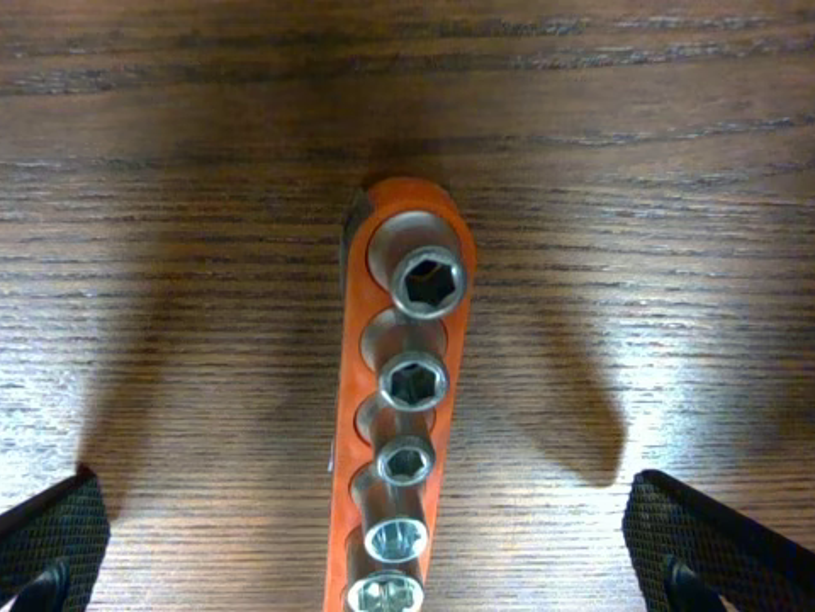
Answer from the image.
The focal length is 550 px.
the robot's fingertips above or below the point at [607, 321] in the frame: below
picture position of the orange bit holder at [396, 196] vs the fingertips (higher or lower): higher
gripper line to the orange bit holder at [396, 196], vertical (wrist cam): up 5.5 cm
